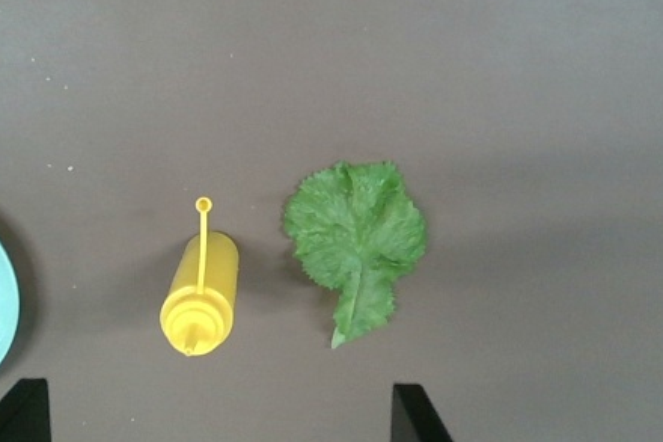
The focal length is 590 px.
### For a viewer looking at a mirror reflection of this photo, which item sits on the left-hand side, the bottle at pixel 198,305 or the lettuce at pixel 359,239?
the lettuce

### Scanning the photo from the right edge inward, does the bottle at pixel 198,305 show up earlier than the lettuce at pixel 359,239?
no

